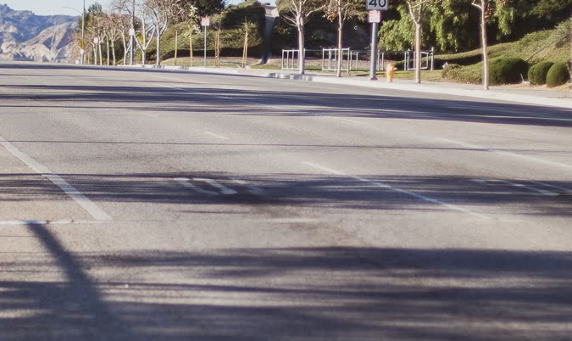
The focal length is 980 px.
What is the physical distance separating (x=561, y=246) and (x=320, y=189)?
3.14 m

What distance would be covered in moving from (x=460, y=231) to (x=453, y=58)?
5222 cm

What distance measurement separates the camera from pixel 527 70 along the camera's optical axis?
40.8 m

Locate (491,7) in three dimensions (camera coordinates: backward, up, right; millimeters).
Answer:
(-48250, 8035, 10092)

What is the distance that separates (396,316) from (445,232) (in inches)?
99.7

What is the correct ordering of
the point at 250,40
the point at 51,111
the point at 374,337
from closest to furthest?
the point at 374,337, the point at 51,111, the point at 250,40

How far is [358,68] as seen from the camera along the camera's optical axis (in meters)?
64.4

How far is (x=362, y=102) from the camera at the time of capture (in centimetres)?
2539

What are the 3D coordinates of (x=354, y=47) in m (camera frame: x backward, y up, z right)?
(-79.56, 10.05, 5.59)

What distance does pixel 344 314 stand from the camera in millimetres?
5830

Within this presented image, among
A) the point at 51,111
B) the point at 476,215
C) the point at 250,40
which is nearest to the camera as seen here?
the point at 476,215

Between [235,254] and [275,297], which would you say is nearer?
[275,297]

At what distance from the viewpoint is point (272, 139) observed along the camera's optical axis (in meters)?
15.3

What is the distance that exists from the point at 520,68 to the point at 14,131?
1129 inches

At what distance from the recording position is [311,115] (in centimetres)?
2003

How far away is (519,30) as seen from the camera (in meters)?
60.7

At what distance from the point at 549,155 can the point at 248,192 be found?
219 inches

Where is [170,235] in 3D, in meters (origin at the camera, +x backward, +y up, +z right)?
(-7.95, -0.53, -0.94)

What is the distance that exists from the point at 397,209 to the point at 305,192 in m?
1.24

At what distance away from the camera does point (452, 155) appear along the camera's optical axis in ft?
44.3

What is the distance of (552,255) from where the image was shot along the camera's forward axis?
7.51 m

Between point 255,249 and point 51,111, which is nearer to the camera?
point 255,249

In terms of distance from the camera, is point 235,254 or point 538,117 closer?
point 235,254
